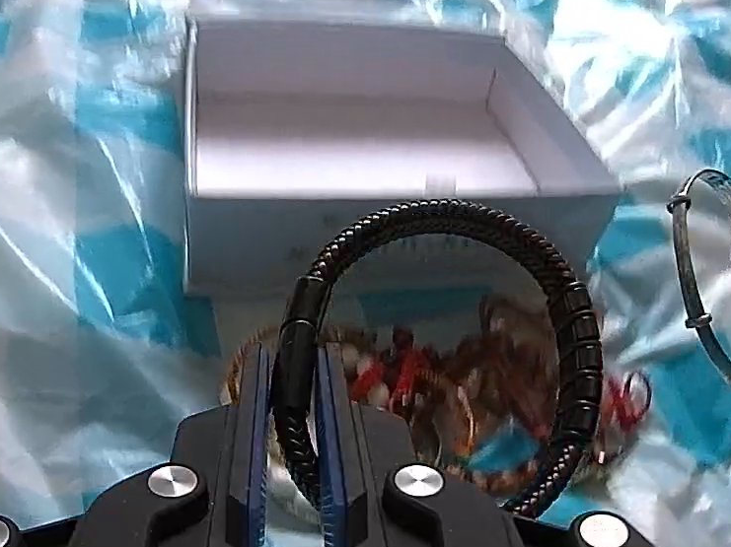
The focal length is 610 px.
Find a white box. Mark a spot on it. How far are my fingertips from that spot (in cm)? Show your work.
Where the fingertips would meet: at (280, 369), depth ≈ 13.1 cm
White box: at (316, 121), depth ≈ 31.9 cm
Forward = object depth - fingertip depth = 31.9 - 13.1 = 18.8 cm
Right of the fingertips ≈ 1.9 cm
Down from the fingertips ≈ -8.1 cm
Total distance = sqrt(forward^2 + right^2 + down^2) = sqrt(18.8^2 + 1.9^2 + (-8.1)^2) = 20.6 cm
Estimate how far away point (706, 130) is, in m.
0.298
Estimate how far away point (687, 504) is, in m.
0.175
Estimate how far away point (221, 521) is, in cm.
7.4
